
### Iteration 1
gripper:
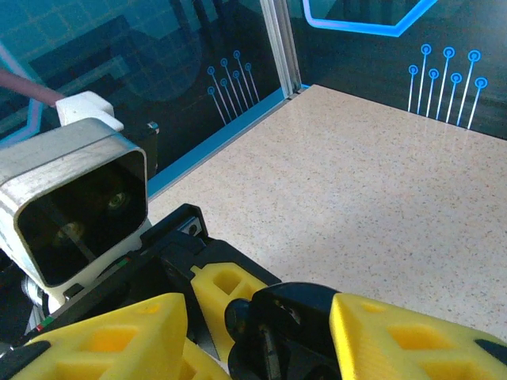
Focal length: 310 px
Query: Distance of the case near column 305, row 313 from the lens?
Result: 9.8 centimeters
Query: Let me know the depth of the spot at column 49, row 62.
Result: 50.3 centimeters
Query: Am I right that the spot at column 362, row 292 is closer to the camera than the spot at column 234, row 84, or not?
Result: yes

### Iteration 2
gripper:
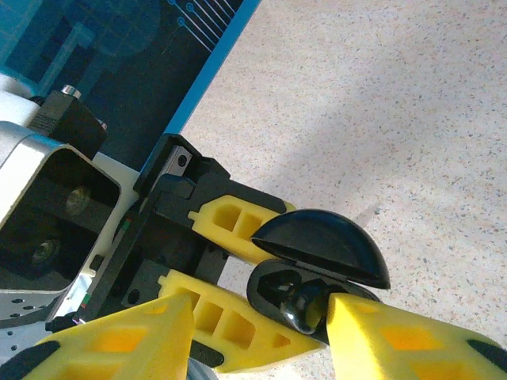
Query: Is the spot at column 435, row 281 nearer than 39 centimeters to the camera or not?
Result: yes
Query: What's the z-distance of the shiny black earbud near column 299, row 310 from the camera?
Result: 9.0 centimeters
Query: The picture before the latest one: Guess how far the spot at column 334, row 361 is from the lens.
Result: 9.7 centimeters
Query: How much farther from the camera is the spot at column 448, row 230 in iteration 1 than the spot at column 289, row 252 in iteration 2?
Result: 31.5 centimeters
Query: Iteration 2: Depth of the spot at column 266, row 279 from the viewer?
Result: 10.7 centimeters
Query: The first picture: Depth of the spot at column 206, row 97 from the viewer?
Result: 70.8 centimeters
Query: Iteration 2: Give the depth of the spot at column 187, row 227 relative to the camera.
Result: 13.5 centimeters
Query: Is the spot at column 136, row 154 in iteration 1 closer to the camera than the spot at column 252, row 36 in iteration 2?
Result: yes
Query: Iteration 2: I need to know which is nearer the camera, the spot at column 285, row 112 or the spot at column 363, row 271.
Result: the spot at column 363, row 271
